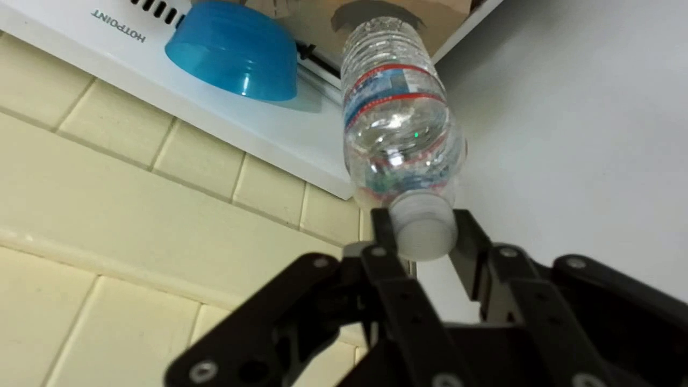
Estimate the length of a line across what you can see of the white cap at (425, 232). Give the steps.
Real size ≈ 3.0 cm
Edges: (416, 190), (432, 259)
Size in pixels = √((432 − 416)² + (259 − 190)²) = 71 px
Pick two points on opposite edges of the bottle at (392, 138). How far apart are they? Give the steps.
Real size ≈ 6.1 cm
Edges: (344, 140), (463, 136)
Size in pixels = √((463 − 344)² + (140 − 136)²) = 119 px
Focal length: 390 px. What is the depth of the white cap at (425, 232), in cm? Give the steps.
Distance from the camera = focal length × real size ÷ size in pixels = 390 × 3.0 ÷ 71 = 16.5 cm
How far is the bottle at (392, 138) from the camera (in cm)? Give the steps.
Distance from the camera = focal length × real size ÷ size in pixels = 390 × 6.1 ÷ 119 = 20.0 cm
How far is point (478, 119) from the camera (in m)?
0.475
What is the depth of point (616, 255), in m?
0.304
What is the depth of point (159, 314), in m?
0.332
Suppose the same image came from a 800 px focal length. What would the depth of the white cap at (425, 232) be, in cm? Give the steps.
Distance from the camera = focal length × real size ÷ size in pixels = 800 × 3.0 ÷ 71 = 33.8 cm
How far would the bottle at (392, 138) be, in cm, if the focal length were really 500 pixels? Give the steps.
Distance from the camera = focal length × real size ÷ size in pixels = 500 × 6.1 ÷ 119 = 25.6 cm
